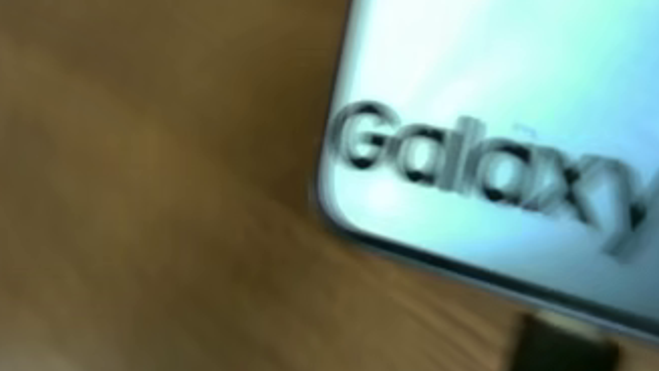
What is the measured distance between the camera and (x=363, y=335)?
331 millimetres

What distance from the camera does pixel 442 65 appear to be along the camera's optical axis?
7.7 cm

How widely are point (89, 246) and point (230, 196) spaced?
0.410 ft

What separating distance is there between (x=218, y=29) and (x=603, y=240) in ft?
1.456

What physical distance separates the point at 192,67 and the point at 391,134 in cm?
42.1

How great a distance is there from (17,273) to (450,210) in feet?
1.635

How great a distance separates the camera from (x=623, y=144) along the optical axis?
6.5 cm

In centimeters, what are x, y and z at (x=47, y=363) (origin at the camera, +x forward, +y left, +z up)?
(44.7, 19.3, -12.3)

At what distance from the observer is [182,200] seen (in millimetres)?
435

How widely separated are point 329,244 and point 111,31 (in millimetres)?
303

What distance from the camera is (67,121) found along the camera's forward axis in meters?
0.537

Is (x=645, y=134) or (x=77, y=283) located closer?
(x=645, y=134)

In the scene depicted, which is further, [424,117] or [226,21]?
[226,21]

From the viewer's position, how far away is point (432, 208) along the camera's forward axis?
7.6cm

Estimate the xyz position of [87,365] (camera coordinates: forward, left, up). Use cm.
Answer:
(42.6, 15.8, -11.9)

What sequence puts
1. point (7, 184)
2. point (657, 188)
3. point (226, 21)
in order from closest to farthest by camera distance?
point (657, 188) < point (226, 21) < point (7, 184)

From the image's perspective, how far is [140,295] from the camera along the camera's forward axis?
16.71 inches

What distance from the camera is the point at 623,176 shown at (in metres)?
0.065

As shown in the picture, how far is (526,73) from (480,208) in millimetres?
15

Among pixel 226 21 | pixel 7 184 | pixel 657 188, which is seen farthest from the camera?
pixel 7 184

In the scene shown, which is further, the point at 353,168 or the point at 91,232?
the point at 91,232

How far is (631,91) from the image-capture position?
0.065m

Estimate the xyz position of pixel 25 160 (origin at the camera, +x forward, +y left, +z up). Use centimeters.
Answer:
(54.8, 24.9, 2.0)
